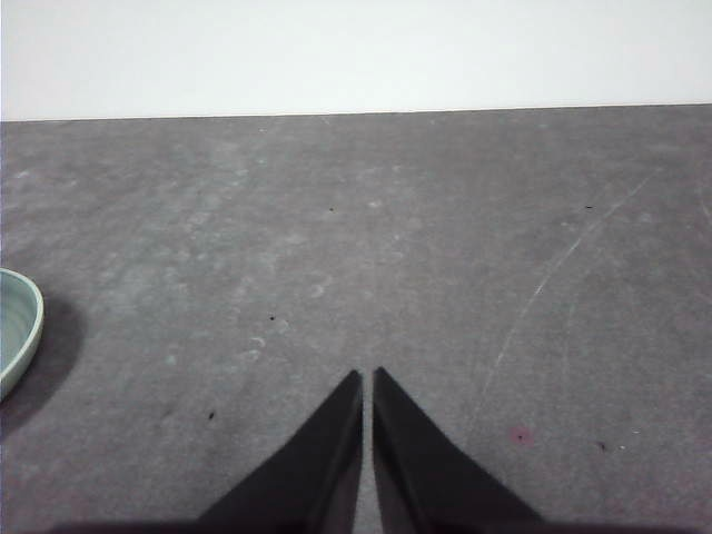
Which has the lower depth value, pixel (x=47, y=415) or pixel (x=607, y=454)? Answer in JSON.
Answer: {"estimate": "pixel (x=607, y=454)"}
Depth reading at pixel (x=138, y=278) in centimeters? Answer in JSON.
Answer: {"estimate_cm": 38}
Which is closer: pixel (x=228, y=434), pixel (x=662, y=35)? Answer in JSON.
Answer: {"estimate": "pixel (x=228, y=434)"}
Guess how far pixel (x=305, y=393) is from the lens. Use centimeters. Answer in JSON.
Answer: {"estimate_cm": 27}
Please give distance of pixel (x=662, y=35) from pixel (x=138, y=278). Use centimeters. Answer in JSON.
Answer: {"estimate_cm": 64}
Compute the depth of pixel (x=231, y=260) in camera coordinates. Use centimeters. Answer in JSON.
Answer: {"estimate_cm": 39}
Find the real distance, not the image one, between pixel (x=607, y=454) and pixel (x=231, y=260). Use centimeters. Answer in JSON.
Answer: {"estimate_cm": 28}
